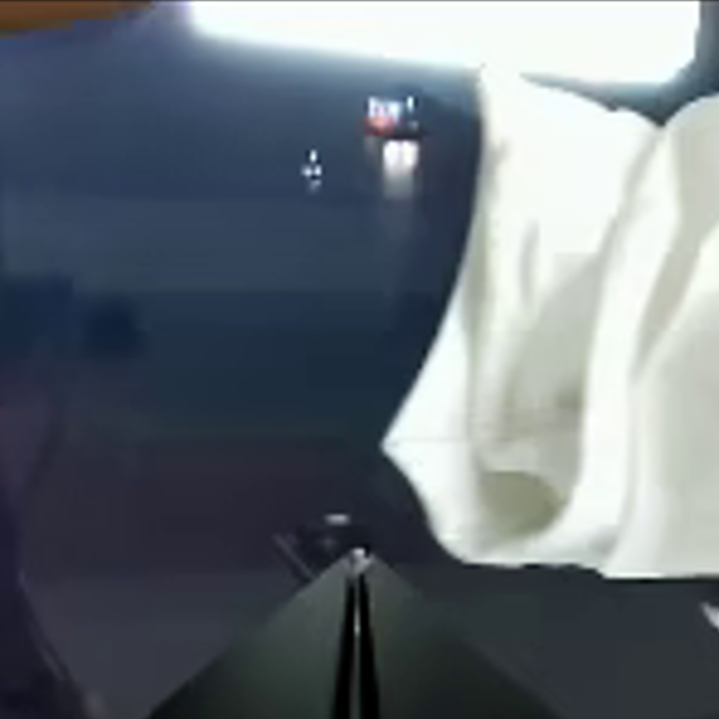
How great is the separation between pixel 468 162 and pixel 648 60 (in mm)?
74

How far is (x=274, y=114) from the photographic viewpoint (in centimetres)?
36.8

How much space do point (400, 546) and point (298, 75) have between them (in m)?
0.16

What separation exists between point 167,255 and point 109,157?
0.03 m

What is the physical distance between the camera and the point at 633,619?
44.3 cm

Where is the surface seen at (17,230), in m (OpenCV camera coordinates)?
(-0.102, -0.039, 0.351)

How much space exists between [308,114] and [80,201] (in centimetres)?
7.6

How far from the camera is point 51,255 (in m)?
0.35

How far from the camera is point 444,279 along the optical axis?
1.296 feet

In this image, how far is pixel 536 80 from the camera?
393mm

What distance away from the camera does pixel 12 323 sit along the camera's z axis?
356 mm

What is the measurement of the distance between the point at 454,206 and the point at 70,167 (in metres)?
0.12

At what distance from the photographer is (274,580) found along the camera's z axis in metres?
0.40

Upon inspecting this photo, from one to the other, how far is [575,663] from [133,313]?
0.699ft

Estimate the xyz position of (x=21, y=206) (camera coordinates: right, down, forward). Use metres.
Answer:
(-0.101, -0.046, 0.350)

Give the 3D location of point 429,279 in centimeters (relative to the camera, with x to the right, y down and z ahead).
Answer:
(2.4, -2.7, 39.3)

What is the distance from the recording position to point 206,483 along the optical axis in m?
0.38

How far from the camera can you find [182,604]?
0.39 meters
